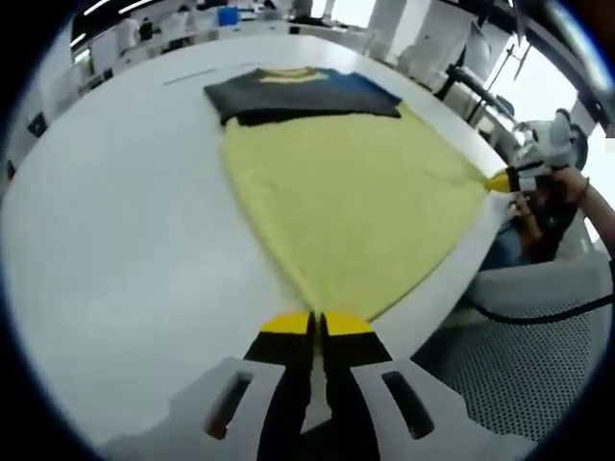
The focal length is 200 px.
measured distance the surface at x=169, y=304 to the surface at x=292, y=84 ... 0.346 m
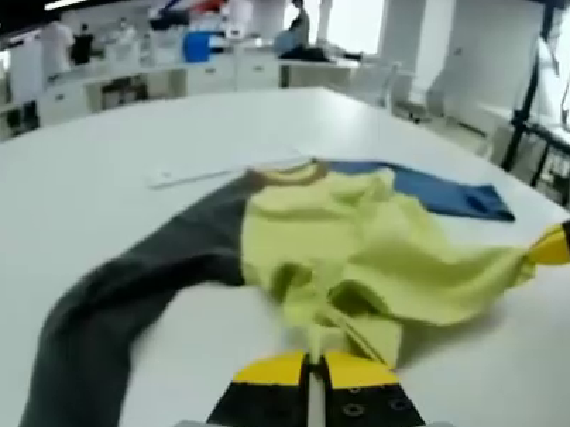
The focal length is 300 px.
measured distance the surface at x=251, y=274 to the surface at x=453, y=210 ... 0.318 m
